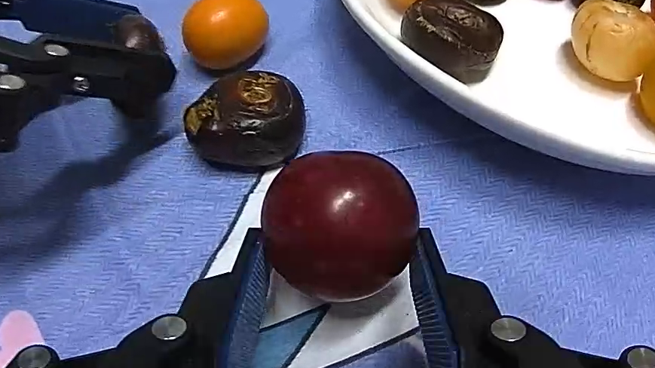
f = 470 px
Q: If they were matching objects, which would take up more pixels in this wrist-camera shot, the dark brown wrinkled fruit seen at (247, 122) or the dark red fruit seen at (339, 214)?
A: The dark red fruit.
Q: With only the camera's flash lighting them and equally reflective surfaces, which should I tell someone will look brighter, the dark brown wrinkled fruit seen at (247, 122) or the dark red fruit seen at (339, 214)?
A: The dark red fruit.
